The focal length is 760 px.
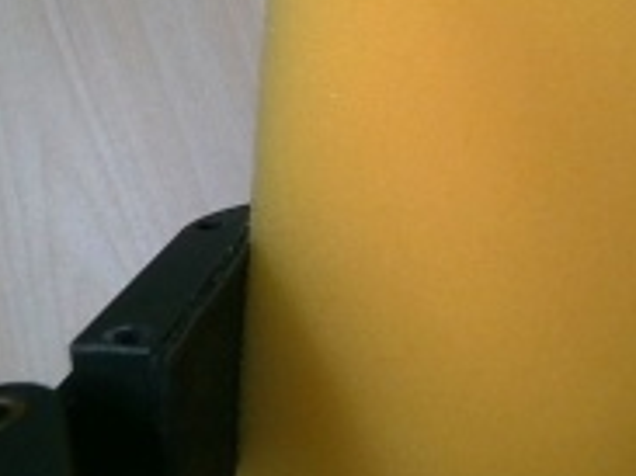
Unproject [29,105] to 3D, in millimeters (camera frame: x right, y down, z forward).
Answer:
(-83, -39, 239)

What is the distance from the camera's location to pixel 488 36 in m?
0.082

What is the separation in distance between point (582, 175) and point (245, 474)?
0.049m

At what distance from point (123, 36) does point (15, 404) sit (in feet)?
0.609

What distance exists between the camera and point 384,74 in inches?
3.30

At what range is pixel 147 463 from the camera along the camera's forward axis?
0.235 feet

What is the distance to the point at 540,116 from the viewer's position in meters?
0.080

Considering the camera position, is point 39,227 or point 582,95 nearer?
point 582,95

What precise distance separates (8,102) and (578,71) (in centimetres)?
20.1

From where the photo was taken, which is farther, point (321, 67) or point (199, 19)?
point (199, 19)

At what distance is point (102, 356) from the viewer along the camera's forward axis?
0.069 meters

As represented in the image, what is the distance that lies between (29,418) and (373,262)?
0.115 ft

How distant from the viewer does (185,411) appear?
0.073 metres

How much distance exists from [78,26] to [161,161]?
0.052 metres

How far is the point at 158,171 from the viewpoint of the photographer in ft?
0.746

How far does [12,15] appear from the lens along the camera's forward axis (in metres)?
0.245

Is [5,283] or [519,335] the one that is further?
[5,283]

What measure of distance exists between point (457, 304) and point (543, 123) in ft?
0.072

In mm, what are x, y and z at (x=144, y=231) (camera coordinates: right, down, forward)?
(-47, -2, 225)

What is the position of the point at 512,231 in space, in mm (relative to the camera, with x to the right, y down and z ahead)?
(21, -1, 80)

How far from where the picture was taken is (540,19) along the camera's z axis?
0.264 feet
